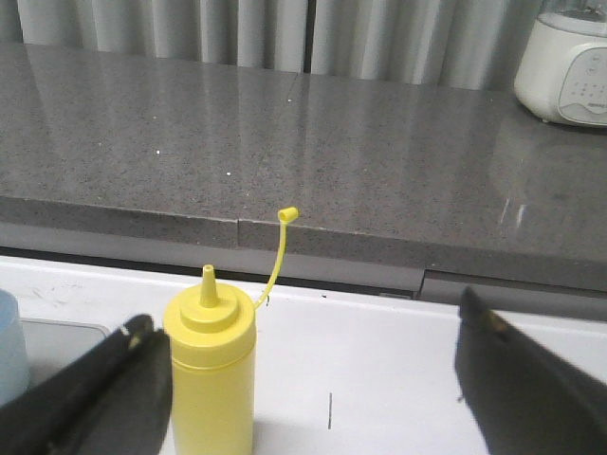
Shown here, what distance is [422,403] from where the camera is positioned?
0.451m

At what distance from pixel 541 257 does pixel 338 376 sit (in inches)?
10.14

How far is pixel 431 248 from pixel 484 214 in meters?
0.104

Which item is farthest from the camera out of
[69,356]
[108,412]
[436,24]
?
[436,24]

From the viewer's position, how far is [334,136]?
0.759 meters

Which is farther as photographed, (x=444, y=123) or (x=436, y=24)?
(x=436, y=24)

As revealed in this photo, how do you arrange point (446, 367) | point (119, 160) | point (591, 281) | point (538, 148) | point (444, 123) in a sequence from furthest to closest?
point (444, 123), point (538, 148), point (119, 160), point (591, 281), point (446, 367)

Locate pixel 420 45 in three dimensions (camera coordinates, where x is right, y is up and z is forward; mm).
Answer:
(259, 372, 1017)

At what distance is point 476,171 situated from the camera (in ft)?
2.239

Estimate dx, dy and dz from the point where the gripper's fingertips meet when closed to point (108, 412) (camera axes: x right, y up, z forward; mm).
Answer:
(-38, -4, -31)

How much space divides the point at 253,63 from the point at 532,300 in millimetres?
786

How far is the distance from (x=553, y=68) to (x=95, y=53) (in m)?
0.941

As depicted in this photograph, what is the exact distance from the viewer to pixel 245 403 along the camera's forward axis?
33.1cm

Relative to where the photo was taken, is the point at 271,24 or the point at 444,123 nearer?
the point at 444,123

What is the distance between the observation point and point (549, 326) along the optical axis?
55.2 centimetres

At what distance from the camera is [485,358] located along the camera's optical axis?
0.098 m

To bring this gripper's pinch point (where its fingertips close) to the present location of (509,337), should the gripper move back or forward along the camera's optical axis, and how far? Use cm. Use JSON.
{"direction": "back", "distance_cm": 2.3}

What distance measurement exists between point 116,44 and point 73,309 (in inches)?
30.52

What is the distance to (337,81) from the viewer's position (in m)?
1.030

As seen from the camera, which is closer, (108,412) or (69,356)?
(108,412)

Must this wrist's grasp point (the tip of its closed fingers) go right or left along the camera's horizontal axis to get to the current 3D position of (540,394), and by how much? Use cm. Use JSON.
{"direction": "right", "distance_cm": 3.7}

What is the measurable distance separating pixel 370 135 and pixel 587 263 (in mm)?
376

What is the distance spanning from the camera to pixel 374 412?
0.439m

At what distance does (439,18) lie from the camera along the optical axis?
98.7 cm

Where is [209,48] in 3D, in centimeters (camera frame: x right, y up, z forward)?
(-20.7, 38.0, 106.1)

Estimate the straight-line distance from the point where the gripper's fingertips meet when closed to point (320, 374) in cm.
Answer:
37.7

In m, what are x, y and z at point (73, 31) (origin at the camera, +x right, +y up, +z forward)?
(-0.533, 0.434, 1.106)
